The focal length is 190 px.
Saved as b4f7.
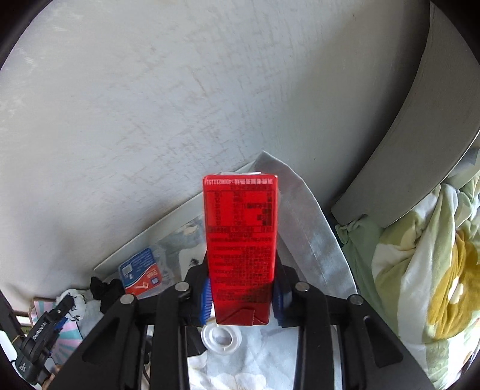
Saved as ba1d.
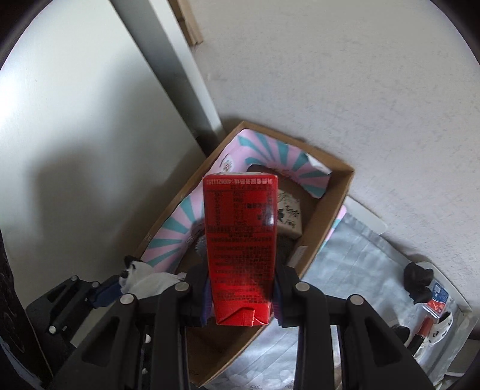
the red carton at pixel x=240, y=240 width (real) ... 3.1 cm.
